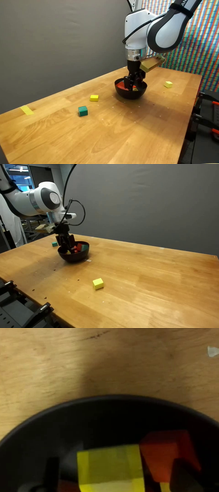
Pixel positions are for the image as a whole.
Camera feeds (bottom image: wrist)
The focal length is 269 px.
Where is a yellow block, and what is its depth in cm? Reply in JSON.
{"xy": [110, 473], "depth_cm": 15.3}
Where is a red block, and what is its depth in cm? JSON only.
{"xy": [161, 455], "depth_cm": 15.7}
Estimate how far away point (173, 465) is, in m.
0.161
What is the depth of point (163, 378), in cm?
17.9
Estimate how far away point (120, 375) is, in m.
0.183
